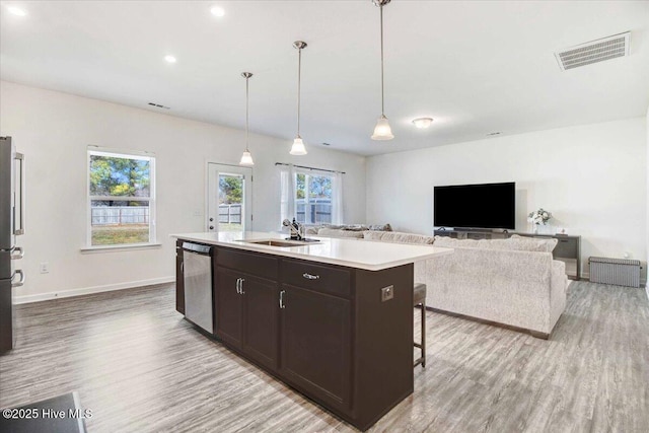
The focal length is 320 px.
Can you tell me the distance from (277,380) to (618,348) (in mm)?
3013

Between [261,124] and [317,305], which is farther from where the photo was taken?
[261,124]

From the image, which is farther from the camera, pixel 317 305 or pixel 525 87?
pixel 525 87

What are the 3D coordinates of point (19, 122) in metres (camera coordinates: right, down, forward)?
(-3.84, -1.19, 4.07)

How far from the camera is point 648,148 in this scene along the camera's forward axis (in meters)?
4.68

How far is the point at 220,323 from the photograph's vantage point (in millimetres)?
2877

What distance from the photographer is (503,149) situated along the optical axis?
6652 mm

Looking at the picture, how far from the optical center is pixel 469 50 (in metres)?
3.09

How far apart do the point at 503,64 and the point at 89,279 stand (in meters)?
5.91

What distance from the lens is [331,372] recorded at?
6.23 feet

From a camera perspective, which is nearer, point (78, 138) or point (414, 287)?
point (414, 287)

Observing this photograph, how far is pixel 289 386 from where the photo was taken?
2.25 m

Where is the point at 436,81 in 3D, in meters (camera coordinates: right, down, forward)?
(1.33, -1.60, 3.83)

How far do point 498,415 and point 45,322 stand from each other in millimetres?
4289

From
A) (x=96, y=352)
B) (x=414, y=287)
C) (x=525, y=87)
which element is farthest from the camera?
(x=525, y=87)

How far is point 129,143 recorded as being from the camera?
4.96 metres

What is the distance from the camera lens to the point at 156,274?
5262 mm

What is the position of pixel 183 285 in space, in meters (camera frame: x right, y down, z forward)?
(-1.53, 0.75, 3.51)

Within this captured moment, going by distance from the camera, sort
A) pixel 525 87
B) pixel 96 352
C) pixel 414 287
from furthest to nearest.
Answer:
pixel 525 87
pixel 96 352
pixel 414 287

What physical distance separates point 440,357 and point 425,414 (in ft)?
2.72

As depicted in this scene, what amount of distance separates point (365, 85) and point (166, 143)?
3.42 m

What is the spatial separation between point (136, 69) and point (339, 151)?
17.4ft

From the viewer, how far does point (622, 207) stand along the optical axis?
540 cm
